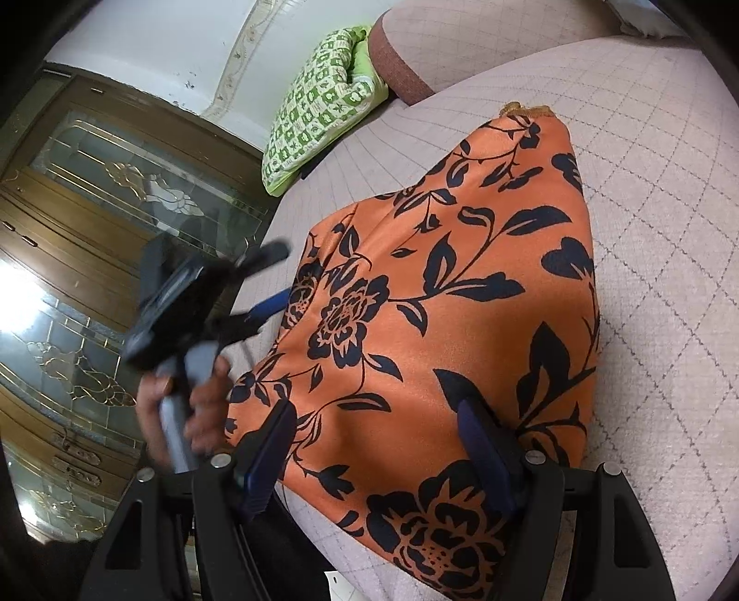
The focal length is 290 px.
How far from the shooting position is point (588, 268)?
94mm

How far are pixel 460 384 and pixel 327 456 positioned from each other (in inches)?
2.92

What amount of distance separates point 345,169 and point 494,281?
0.44 metres

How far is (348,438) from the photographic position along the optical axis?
130 mm

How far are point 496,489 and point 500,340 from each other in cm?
5.9

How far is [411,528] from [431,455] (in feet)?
0.12

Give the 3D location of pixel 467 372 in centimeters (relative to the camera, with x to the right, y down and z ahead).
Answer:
(3.9, 2.0, 11.2)

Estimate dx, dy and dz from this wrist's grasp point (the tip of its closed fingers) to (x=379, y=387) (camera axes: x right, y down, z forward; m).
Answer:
(0.002, -0.006, 0.006)

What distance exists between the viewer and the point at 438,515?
9.8 centimetres

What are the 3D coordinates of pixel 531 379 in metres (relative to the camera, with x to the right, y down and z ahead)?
(0.061, 0.021, 0.096)

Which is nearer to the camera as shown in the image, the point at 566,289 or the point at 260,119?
the point at 566,289

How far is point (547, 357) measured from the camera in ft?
0.31

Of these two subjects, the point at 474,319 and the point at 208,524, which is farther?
the point at 474,319

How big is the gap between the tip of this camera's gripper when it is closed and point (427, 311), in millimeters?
49

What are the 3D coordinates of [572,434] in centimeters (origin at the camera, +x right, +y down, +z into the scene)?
(7.5, 4.2, 8.2)

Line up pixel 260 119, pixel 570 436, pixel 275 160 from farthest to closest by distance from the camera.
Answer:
1. pixel 260 119
2. pixel 275 160
3. pixel 570 436

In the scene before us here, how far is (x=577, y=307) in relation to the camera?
0.302 ft

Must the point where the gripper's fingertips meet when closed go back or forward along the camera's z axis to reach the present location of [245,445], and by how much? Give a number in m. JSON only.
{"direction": "back", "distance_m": 0.050}

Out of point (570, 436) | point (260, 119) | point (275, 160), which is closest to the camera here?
point (570, 436)

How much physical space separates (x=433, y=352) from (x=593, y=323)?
71 mm

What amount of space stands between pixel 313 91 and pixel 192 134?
0.72m

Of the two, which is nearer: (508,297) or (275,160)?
(508,297)

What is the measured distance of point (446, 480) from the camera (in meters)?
0.10

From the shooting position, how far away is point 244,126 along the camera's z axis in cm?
90.1

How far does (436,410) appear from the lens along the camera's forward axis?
0.378 ft

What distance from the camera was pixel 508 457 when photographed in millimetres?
72

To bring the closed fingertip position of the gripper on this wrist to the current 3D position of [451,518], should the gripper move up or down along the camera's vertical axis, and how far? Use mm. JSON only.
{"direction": "down", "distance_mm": 44}
